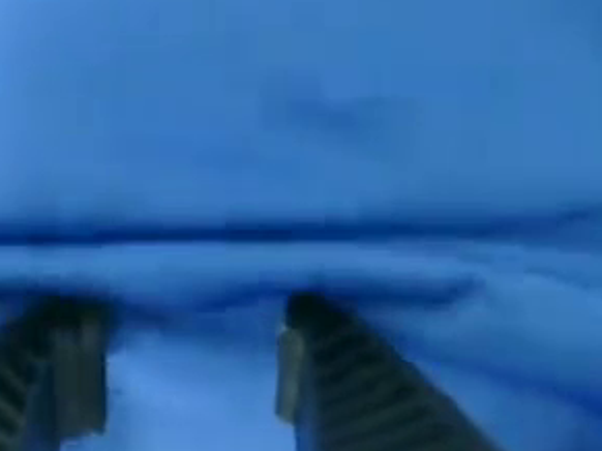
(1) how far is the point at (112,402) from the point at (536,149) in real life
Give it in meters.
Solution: 0.06 m
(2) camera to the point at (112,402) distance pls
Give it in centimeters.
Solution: 13 cm
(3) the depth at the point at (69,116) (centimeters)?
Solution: 11 cm
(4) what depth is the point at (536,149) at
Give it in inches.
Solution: 5 in
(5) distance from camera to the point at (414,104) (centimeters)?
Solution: 12 cm
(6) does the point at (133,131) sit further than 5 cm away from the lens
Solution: Yes
